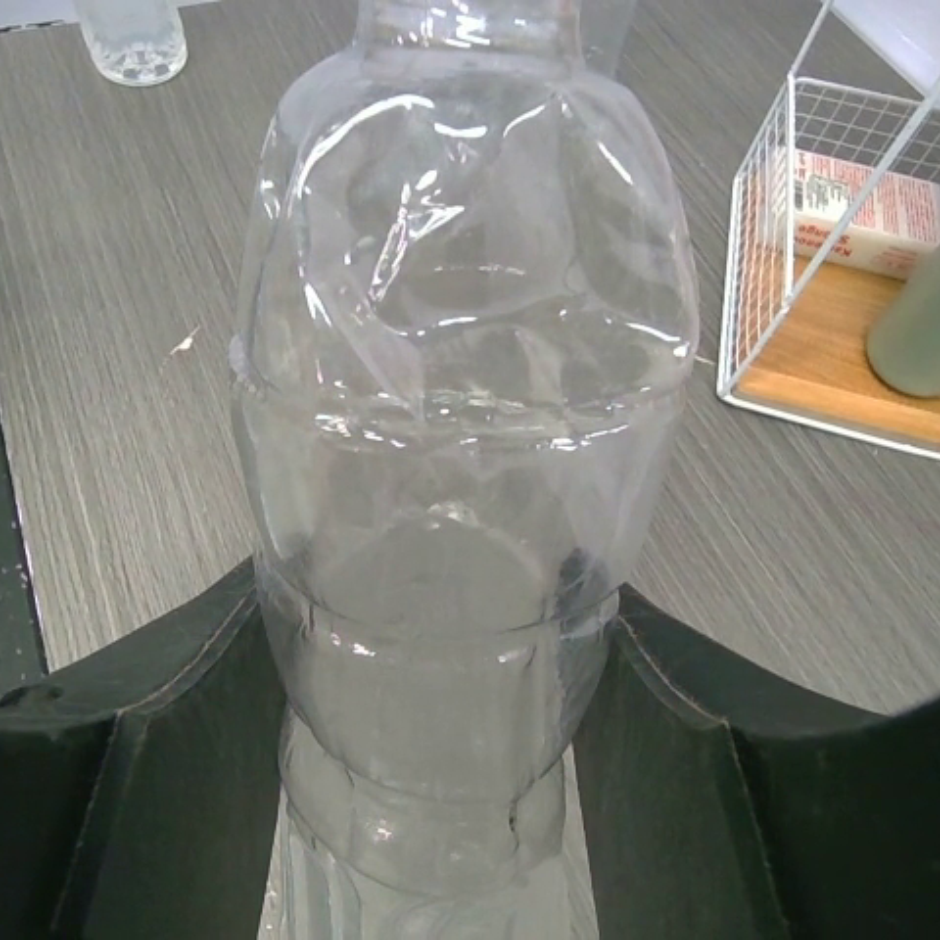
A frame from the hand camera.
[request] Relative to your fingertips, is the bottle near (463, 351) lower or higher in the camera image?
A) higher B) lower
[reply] A
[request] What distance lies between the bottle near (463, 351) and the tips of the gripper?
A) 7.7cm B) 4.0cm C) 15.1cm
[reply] A
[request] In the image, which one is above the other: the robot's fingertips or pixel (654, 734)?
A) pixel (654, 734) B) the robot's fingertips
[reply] B
